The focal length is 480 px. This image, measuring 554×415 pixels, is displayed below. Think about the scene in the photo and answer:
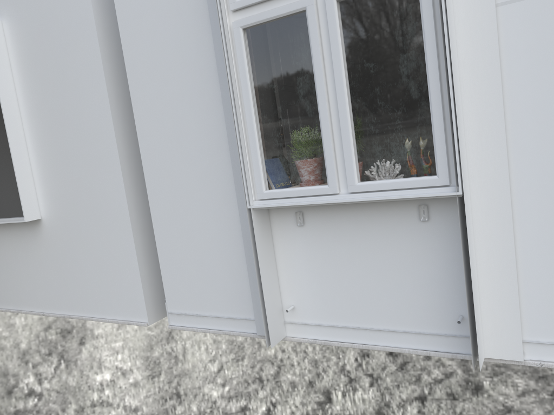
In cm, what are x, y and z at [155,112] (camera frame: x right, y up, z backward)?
(-76, 59, -300)

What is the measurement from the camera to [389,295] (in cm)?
243

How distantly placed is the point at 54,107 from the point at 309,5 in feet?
7.12

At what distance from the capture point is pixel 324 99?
7.46 feet

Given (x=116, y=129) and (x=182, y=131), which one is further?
(x=116, y=129)

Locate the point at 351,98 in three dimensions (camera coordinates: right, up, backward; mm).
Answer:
(348, 499, -2230)

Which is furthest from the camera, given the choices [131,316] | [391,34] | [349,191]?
[131,316]

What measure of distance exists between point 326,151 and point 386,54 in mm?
515

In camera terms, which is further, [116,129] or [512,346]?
[116,129]

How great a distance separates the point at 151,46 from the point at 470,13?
183 centimetres

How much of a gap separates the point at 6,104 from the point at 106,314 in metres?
1.75

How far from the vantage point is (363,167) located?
2262mm

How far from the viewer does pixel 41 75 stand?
11.4ft

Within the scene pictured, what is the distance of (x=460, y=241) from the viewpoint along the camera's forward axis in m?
2.21

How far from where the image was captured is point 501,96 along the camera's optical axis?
1997mm

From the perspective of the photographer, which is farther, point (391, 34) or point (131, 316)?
point (131, 316)

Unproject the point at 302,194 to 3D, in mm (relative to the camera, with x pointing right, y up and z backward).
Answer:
(127, 56, -2424)

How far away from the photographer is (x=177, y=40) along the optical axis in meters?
2.82

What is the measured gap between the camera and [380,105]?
2.17 m

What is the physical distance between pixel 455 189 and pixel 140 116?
200 cm

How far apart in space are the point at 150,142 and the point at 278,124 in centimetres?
102

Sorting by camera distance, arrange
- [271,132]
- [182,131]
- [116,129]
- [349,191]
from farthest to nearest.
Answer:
[116,129]
[182,131]
[271,132]
[349,191]

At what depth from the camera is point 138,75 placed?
9.89 feet
